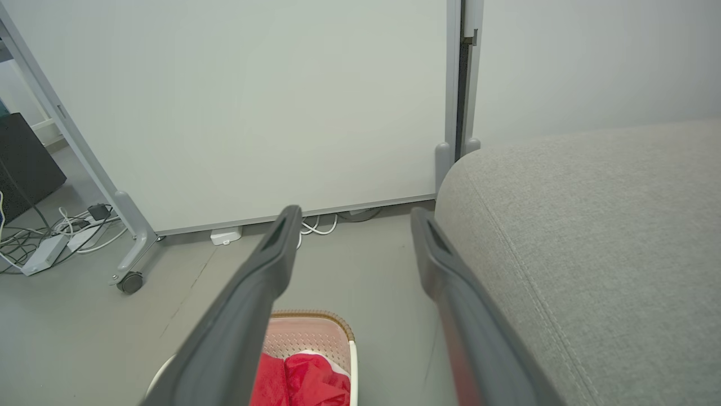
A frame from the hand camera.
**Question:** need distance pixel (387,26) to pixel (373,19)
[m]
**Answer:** approximately 0.032 m

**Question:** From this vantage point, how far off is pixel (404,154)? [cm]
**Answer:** approximately 76.3 cm

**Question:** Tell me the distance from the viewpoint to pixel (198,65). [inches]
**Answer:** approximately 24.5 in

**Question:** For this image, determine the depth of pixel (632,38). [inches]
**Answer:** approximately 23.2 in

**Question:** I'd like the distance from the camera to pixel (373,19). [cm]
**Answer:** approximately 58.2 cm

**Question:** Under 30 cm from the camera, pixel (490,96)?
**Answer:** no

